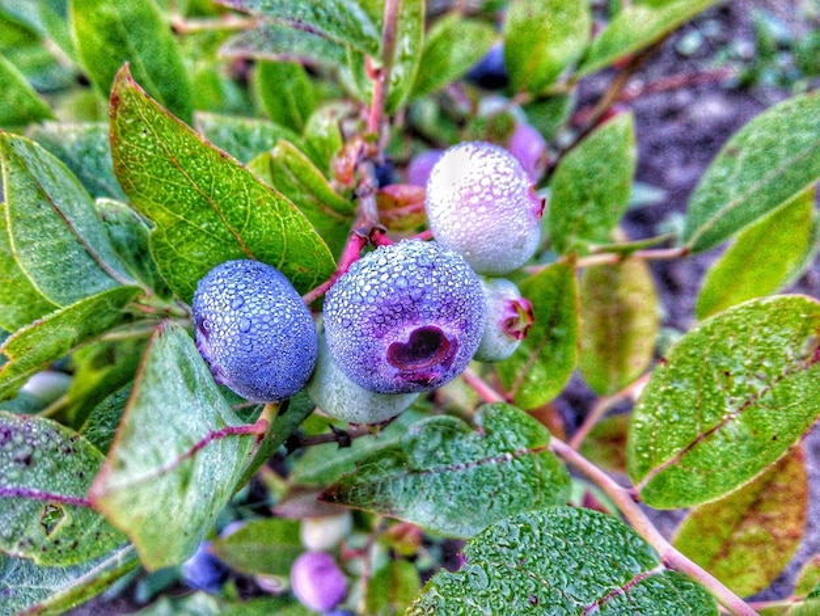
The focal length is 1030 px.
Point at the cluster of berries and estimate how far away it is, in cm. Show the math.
Location: (387, 302)
Opposite edges: (222, 383), (539, 226)
Size in the image = √((539 − 222)² + (383 − 226)²) = 354 px
Real size ≈ 3.3 cm
Depth = focal length × real size / size in the image = 1030 × 3.3 / 354 = 9.6 cm
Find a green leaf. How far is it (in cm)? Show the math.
Location: (172, 454)
Opposite edges: (153, 569), (187, 336)
Size in the image = √((187 − 153)² + (569 − 336)²) = 235 px
Real size ≈ 1.9 cm
Depth = focal length × real size / size in the image = 1030 × 1.9 / 235 = 8.3 cm
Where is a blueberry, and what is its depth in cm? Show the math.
Location: (405, 317)
Opposite edges: (333, 357), (477, 278)
Size in the image = √((477 − 333)² + (357 − 278)²) = 164 px
Real size ≈ 1.5 cm
Depth = focal length × real size / size in the image = 1030 × 1.5 / 164 = 9.4 cm
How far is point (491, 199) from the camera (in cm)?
10.3
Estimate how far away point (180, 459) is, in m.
0.085
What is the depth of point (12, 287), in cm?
11.5
